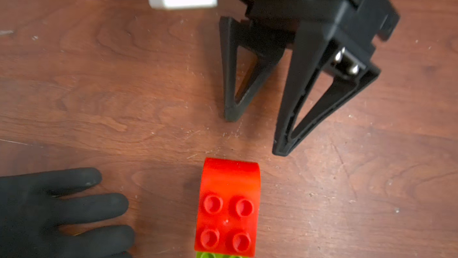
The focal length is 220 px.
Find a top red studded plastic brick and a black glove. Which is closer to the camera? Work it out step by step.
Top red studded plastic brick: pixel (229, 178), depth ≈ 12.3 cm
Black glove: pixel (1, 254), depth ≈ 18.1 cm
Compare the depths: 12.3 < 18.1
Answer: top red studded plastic brick
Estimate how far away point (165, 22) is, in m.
0.231
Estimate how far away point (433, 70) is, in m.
0.220
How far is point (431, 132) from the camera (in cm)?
21.4
